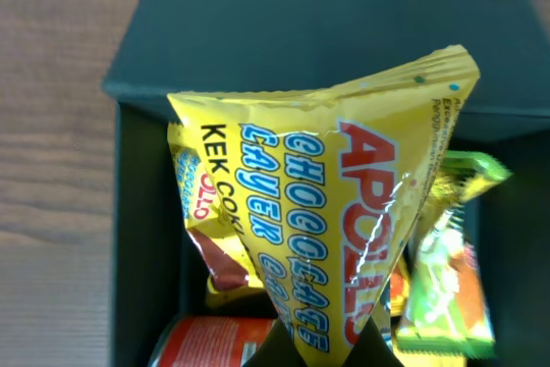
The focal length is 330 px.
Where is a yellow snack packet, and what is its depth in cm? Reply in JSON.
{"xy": [322, 157], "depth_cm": 5.7}
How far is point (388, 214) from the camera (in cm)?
6.1
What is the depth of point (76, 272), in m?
0.203
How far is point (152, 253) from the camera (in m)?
0.163
